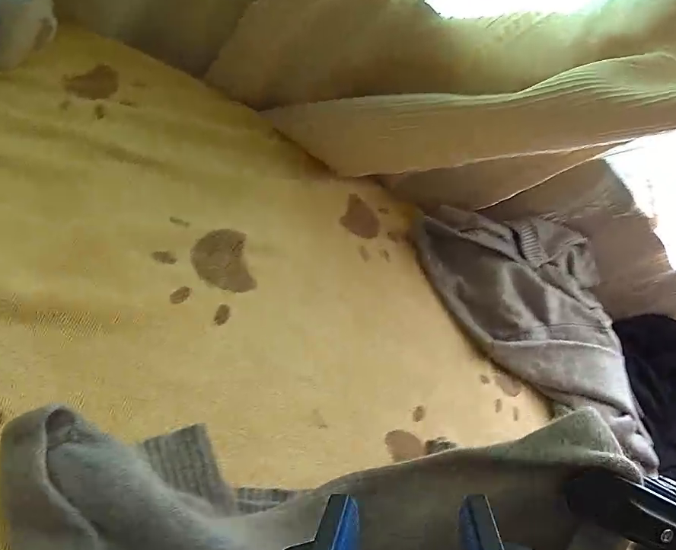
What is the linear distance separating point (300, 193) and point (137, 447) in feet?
0.703

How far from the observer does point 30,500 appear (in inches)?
4.66

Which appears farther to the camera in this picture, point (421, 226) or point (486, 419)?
point (421, 226)

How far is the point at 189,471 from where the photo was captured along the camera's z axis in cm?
17.2

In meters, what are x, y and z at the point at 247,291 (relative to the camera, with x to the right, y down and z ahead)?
(-0.050, 0.008, 0.261)

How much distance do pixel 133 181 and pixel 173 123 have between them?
0.065 m

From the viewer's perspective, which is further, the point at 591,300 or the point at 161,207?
the point at 591,300

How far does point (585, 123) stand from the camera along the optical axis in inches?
9.11

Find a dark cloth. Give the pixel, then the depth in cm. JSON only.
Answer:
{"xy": [667, 375], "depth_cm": 52.1}

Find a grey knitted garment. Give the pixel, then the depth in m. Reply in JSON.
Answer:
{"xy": [157, 519], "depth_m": 0.134}

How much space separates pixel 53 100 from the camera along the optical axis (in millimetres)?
244

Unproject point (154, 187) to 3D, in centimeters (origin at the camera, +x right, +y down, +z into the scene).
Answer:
(-10.7, -5.5, 25.9)

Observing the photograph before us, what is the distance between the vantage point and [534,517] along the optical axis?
13.7 cm

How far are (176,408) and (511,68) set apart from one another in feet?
0.939

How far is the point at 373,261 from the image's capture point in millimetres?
347

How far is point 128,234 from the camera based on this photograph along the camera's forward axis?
0.233 meters

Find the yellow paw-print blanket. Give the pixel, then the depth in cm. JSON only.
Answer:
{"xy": [97, 230], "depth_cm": 22.2}

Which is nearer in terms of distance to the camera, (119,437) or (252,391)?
(119,437)

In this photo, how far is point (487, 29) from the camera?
0.909ft

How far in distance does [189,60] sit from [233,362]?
0.802 feet
